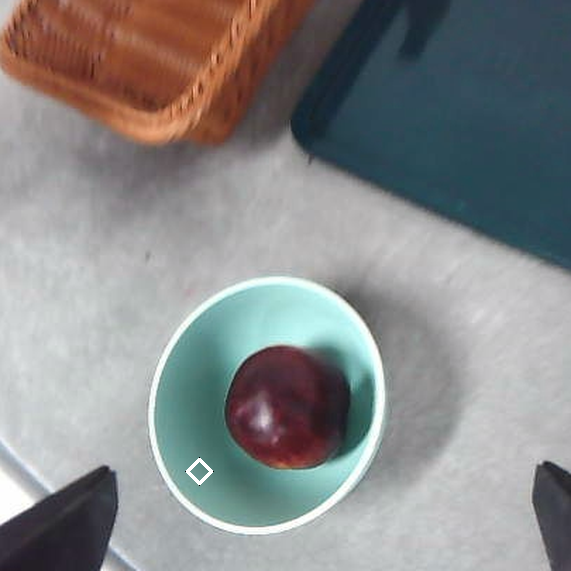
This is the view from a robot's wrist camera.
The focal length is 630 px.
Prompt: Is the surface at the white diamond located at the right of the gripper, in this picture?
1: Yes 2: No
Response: 2

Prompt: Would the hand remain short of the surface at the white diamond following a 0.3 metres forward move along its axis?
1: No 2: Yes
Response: 1

